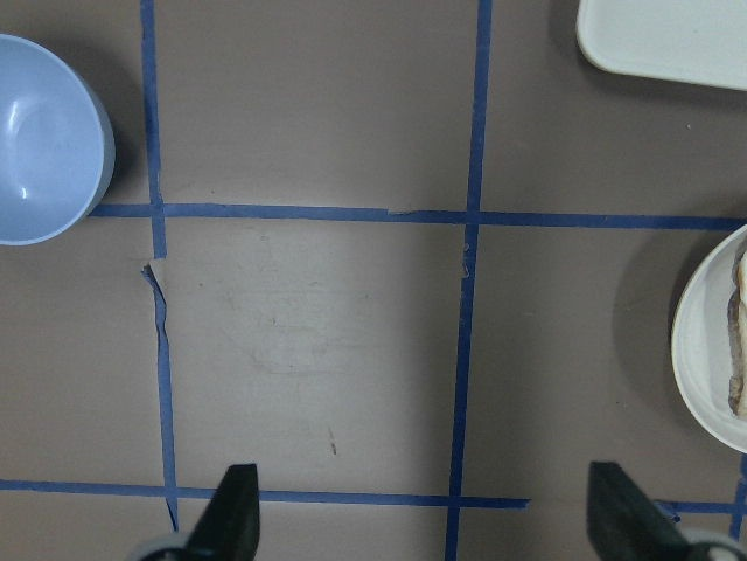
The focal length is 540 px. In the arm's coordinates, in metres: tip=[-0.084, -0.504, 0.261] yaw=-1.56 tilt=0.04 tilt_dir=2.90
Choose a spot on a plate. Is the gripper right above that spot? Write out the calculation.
Plate: pixel (702, 350)
Going straight down, the gripper lands at: (397, 304)
Error right in the image ≈ 0.241 m
Error up in the image ≈ -0.039 m
Image right, in the arm's axes = (cos(yaw), sin(yaw)) = (cos(-1.56), sin(-1.56)) = (0.011, -1.000)
Image up, in the arm's axes = (-sin(yaw), cos(yaw)) = (1.000, 0.011)
Move = error right * image right + error up * image up = 0.241 * (0.011, -1.000) + (-0.039) * (1.000, 0.011) = (-0.036, -0.241) m
New position = tip + move = (-0.084, -0.504) + (-0.036, -0.241) = (-0.120, -0.745) m
Length of the move = sqrt((-0.036)^2 + (-0.241)^2) = 0.244 m
Lined up (within 0.02 m)? 0.244 >= 0.02, so no
